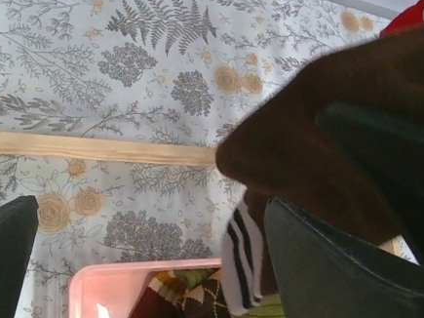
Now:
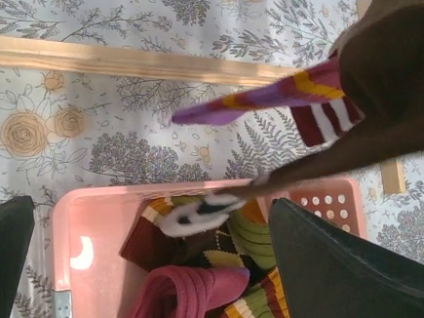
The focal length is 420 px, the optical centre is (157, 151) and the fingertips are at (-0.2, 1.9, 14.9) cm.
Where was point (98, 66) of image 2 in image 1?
[114, 155]
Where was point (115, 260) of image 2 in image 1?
out of view
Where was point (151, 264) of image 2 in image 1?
out of view
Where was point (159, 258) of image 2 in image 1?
out of view
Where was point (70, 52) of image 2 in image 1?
[91, 146]
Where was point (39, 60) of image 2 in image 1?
[64, 151]
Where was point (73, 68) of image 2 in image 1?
[93, 157]
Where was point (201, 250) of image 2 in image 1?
out of view
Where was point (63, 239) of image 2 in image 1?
[78, 306]
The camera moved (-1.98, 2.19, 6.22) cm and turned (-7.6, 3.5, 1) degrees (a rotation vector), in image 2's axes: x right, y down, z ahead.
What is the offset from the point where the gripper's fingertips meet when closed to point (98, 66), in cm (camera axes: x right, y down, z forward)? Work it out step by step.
In image 1: (114, 155)
Lens distortion: small
With the camera's turn undone = (114, 155) rotated by (7.6, -3.5, -1) degrees = (87, 100)
Parallax in y = 100 - 66 = 34 px
Pixels from centre = 100 - 151 = -51 px
Depth = (focal length * move down - pixels from centre * move ahead) / parallax = (420 * 2.19 - (-51) * 6.22) / 34 = (919.8 - (-317.22)) / 34 = 1237.02 / 34 = 36.4 cm
Right of the camera = (x - centre x) * depth / focal length = (98 - 157) * 36.4 / 420 = -5.1 cm
Down from the camera = (y - centre y) * depth / focal length = (66 - 151) * 36.4 / 420 = -7.4 cm
Offset = (right, down, depth) - fingertips = (-5.1, -7.4, 36.4) - (-0.2, 1.9, 14.9) = (-4.9, -9.3, 21.5) cm
Between the fingers? no
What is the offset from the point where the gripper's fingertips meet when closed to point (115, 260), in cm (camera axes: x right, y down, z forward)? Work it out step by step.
In image 1: out of view, so can't triangulate
Depth ≈ 36.9 cm
Right of the camera = (x - centre x) * depth / focal length = (115 - 157) * 36.9 / 420 = -3.7 cm
Down from the camera = (y - centre y) * depth / focal length = (260 - 151) * 36.9 / 420 = 9.6 cm
Offset = (right, down, depth) - fingertips = (-3.7, 9.6, 36.9) - (-0.2, 1.9, 14.9) = (-3.5, 7.7, 22.0) cm
Between the fingers? no
